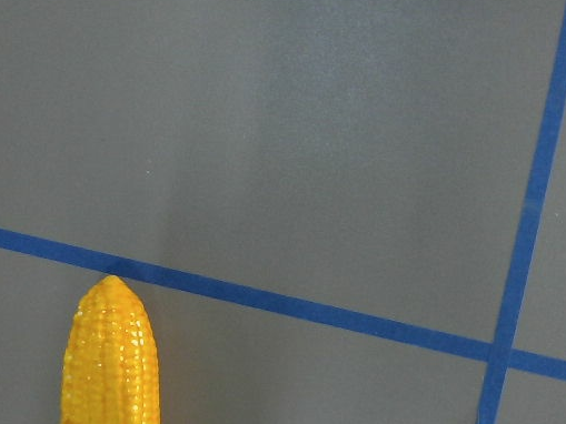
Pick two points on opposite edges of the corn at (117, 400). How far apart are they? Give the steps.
True size ≈ 4.5 cm
Edge pixels: (60, 400), (159, 400)
Size in pixels = 159 - 60 = 99 px
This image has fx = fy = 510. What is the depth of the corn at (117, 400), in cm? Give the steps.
Distance = focal length × true size / size in pixels = 510 × 4.5 / 99 = 23.2 cm
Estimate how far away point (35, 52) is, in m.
0.273
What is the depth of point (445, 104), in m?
0.266
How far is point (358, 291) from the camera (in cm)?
26.6
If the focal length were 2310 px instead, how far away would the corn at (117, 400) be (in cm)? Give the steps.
Distance = focal length × true size / size in pixels = 2310 × 4.5 / 99 = 105.0 cm
